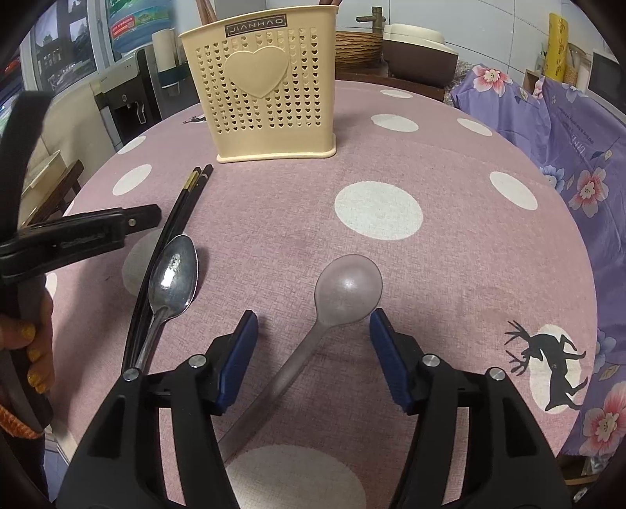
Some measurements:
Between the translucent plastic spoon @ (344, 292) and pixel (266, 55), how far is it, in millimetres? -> 194 millimetres
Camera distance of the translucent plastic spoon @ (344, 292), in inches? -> 5.0 inches
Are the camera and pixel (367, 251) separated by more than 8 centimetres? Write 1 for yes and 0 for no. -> 1
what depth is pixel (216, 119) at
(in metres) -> 0.203 metres
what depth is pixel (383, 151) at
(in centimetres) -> 23.9 centimetres
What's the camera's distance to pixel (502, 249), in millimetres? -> 150 millimetres
